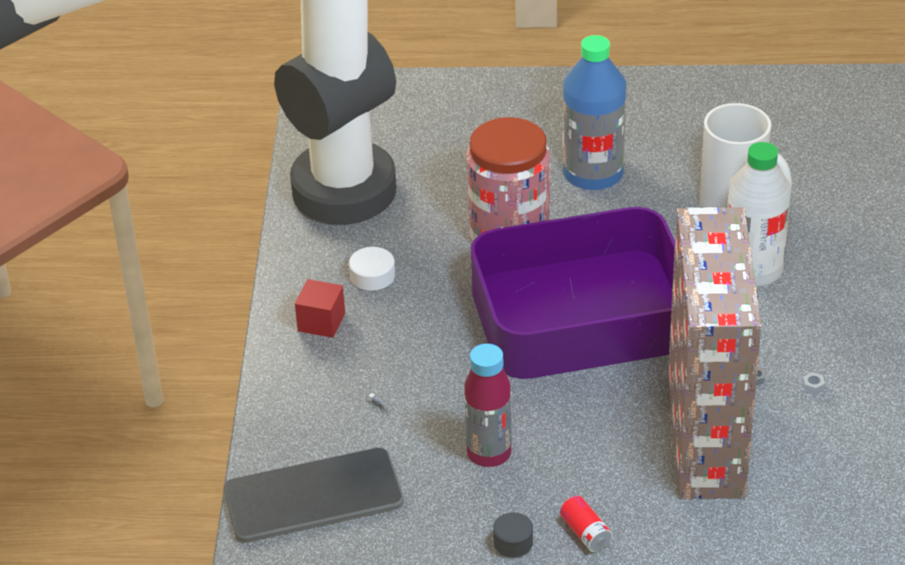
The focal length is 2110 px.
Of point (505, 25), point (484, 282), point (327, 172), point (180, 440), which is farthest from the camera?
point (505, 25)

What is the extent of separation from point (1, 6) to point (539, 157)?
0.56 metres

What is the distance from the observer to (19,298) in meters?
3.44

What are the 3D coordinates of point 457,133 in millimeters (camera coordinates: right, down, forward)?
(5, -169, 2398)

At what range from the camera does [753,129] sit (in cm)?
224.7

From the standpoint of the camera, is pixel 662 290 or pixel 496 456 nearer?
pixel 496 456

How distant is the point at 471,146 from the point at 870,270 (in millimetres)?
437

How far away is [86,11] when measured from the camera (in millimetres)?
4054

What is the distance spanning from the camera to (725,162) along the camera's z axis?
2.21 metres

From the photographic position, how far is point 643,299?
2178 millimetres

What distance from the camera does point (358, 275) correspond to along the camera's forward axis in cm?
219.4

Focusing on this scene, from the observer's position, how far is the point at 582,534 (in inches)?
75.71

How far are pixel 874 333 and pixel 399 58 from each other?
191.0 cm

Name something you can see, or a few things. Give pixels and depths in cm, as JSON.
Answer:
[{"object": "battery", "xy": [586, 523], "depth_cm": 192.3}, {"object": "cylinder", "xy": [512, 534], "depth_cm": 191.7}]

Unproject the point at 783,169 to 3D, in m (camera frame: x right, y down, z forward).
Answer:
(0.345, -0.118, 2.195)

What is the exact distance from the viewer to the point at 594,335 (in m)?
2.08

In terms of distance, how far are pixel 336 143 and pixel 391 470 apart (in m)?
0.41

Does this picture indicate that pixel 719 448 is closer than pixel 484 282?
Yes
